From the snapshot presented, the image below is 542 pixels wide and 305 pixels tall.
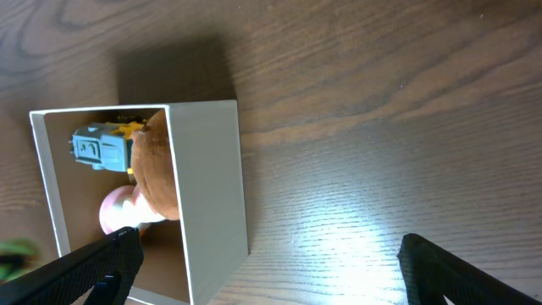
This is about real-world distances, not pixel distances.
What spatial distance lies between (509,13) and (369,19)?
95 mm

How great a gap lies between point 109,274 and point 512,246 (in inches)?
11.20

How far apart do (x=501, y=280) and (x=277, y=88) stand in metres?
0.257

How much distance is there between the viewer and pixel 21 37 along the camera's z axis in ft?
1.377

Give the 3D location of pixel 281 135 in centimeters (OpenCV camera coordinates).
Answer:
(1.3, -1.6, 28.2)

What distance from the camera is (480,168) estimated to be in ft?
0.719

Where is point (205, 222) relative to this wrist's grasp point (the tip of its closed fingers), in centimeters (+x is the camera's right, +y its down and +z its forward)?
(-5.7, 2.9, 15.3)

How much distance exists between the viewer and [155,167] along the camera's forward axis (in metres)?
0.241

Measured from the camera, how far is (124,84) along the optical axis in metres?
0.353

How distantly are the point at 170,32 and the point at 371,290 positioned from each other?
35.1 centimetres

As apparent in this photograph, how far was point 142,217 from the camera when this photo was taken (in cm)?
31.7

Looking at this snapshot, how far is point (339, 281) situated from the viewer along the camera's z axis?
0.941ft

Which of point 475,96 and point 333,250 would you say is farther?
point 333,250

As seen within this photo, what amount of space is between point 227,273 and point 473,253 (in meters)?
0.229

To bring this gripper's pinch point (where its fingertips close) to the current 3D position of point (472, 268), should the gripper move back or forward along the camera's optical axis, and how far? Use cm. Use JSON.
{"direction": "back", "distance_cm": 2.6}

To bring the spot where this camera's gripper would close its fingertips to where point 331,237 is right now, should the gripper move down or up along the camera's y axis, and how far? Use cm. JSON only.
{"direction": "down", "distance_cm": 5.4}

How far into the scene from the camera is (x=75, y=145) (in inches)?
12.02

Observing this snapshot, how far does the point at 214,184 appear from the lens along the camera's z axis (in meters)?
0.261

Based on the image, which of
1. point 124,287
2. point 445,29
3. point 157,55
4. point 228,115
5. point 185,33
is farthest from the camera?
point 157,55

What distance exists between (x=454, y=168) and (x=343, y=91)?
0.368ft

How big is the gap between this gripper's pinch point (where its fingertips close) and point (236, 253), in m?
0.224

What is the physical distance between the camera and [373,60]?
0.772ft

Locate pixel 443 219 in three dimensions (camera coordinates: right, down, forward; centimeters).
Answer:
(15.2, 5.9, 23.7)

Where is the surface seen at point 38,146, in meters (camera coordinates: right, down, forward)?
(-0.246, -0.005, 0.291)

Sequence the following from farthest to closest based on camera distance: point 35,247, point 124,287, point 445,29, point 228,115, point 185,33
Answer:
point 35,247 → point 185,33 → point 228,115 → point 445,29 → point 124,287

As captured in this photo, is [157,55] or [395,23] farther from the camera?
[157,55]

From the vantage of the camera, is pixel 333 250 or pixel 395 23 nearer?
pixel 395 23
